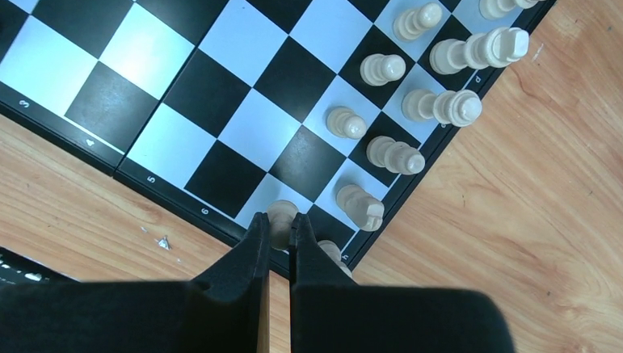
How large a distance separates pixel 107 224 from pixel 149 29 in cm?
10.7

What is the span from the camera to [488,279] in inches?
10.00

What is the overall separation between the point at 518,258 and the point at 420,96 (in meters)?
0.157

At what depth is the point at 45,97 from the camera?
15.5 cm

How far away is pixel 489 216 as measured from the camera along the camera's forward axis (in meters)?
0.241

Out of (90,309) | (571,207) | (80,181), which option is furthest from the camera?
(571,207)

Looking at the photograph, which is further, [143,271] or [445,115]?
[143,271]

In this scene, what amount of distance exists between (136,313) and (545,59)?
0.267 meters

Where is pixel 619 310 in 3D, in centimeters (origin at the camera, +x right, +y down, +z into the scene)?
(25.0, 10.9, 28.9)

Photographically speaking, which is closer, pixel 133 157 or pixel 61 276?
pixel 133 157

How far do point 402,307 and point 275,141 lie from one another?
0.155 metres

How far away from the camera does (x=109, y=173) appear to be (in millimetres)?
169

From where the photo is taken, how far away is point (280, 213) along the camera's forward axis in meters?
0.145

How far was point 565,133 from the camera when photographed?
0.785 feet

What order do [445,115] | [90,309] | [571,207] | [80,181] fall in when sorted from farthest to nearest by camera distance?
[571,207]
[80,181]
[445,115]
[90,309]

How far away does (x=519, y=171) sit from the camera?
23.8 centimetres

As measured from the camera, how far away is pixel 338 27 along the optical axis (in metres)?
0.176

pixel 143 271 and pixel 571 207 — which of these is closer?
pixel 143 271

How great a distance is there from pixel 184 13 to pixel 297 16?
5.4 cm

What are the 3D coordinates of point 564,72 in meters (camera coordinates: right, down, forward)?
(0.163, -0.067, 0.229)

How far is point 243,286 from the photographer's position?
0.073 m

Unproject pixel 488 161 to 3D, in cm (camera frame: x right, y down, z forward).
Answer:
(11.6, -1.0, 23.2)

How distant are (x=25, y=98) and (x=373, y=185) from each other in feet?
0.583
